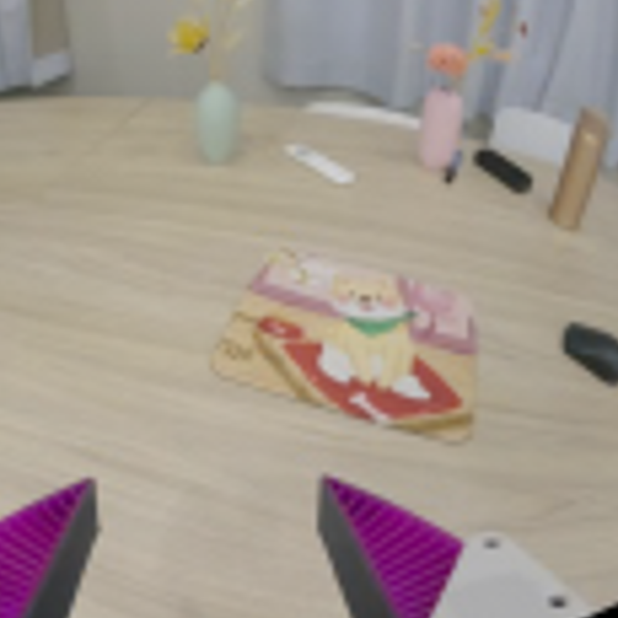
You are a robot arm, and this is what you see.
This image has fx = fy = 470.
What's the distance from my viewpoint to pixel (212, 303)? Estimated at 0.49 meters.
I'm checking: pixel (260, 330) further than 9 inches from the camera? yes
